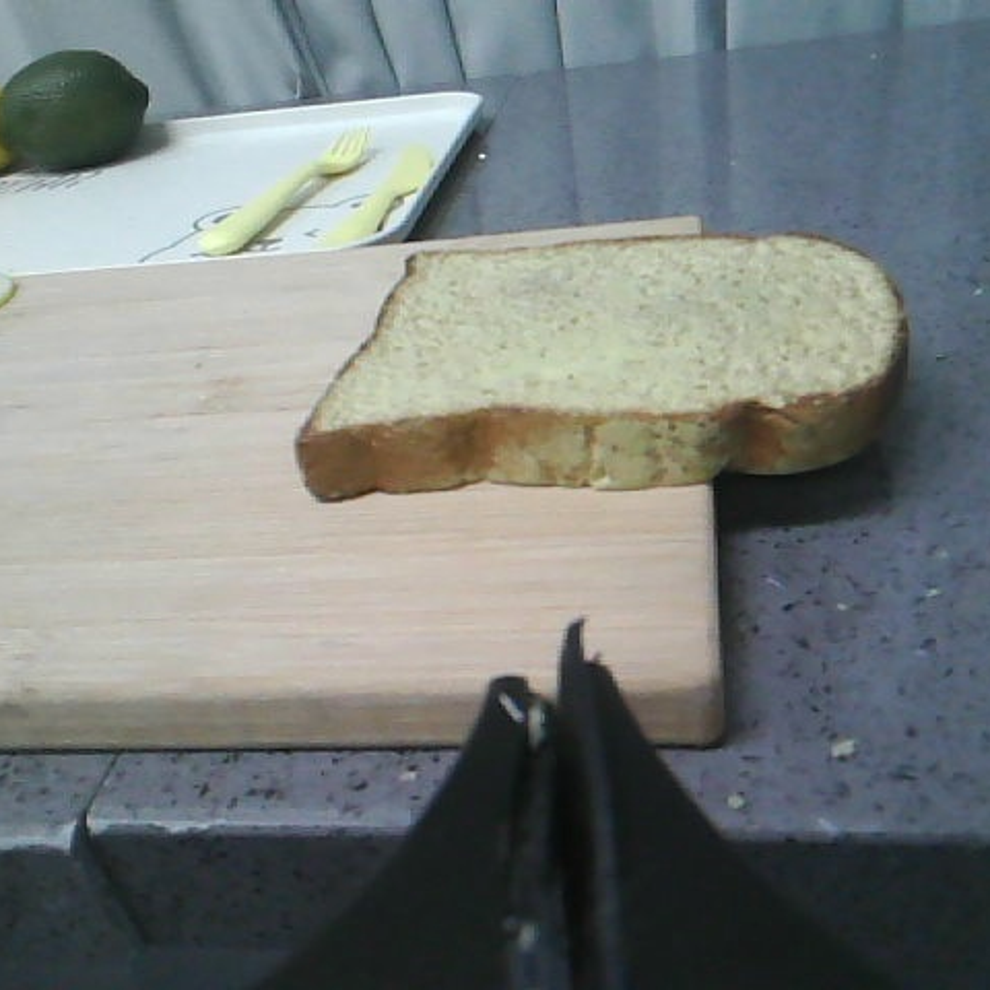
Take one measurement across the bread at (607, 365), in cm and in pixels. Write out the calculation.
Real span ≈ 14.0 cm
Edges: (338, 375), (905, 354)
Span in pixels = √((905 - 338)² + (375 - 354)²) = 567 px
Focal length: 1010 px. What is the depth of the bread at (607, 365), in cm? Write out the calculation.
Depth = focal length × real span / span in pixels = 1010 × 14.0 / 567 = 24.9 cm
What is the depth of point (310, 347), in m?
0.325
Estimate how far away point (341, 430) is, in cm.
24.0
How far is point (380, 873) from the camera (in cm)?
7.6
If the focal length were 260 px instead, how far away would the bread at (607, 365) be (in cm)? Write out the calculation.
Depth = focal length × real span / span in pixels = 260 × 14.0 / 567 = 6.4 cm
